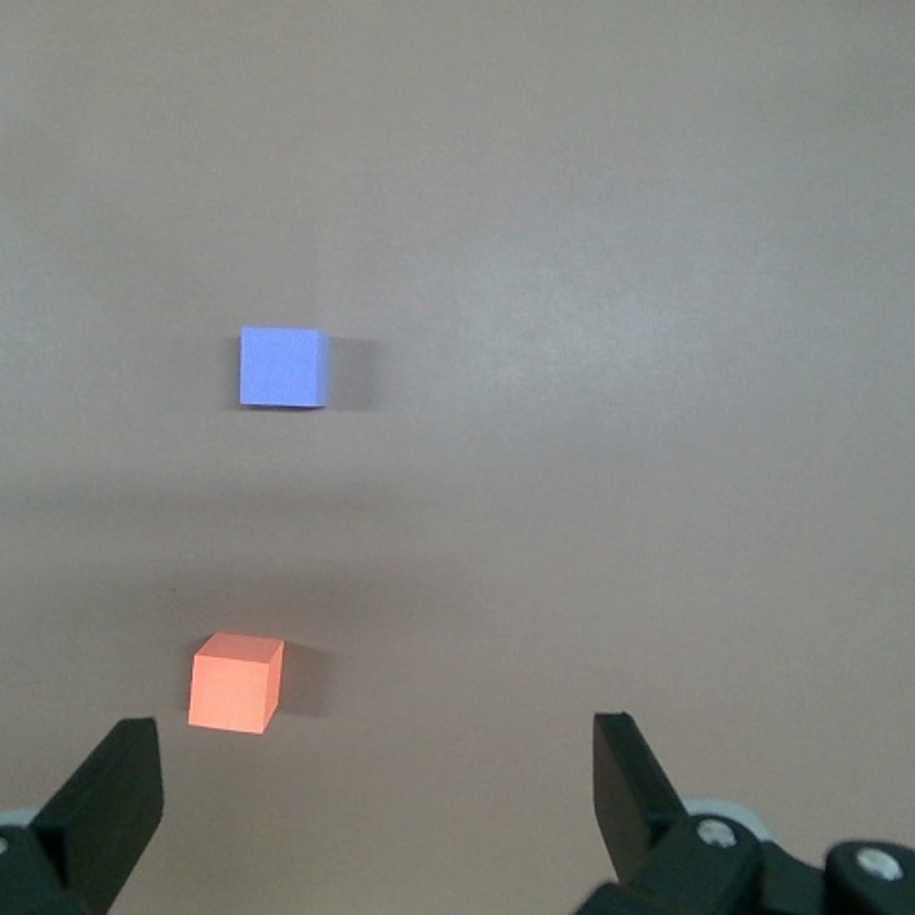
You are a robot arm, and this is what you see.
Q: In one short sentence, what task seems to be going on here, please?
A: The open gripper seems to be getting ready to pick up or move one of the two small cubes.
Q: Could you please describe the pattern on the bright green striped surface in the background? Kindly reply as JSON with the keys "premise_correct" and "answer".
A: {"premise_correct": false, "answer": "The surface is not bright green or striped; it is a plain greyish colour."}
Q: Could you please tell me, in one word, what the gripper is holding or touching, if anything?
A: Nothing
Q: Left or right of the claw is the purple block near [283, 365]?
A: Left.
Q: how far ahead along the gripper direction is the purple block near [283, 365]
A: 0.417 m.
